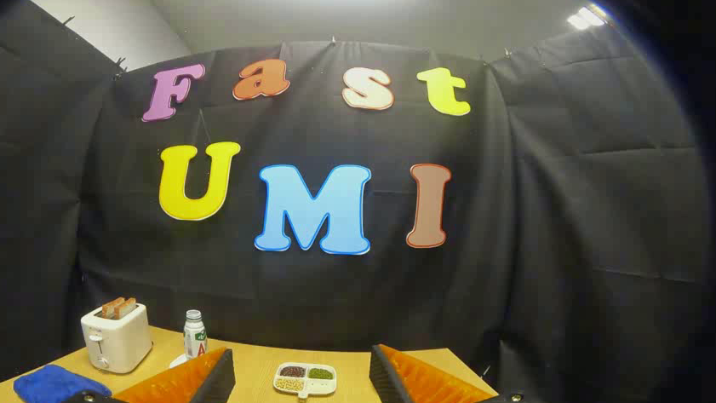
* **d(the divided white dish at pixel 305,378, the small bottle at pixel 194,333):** 31 cm
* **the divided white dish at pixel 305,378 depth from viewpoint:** 55 cm
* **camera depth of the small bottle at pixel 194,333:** 50 cm
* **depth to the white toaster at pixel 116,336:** 38 cm
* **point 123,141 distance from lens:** 86 cm
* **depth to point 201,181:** 85 cm
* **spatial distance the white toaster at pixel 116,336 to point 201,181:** 65 cm
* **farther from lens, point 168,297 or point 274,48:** Point 274,48
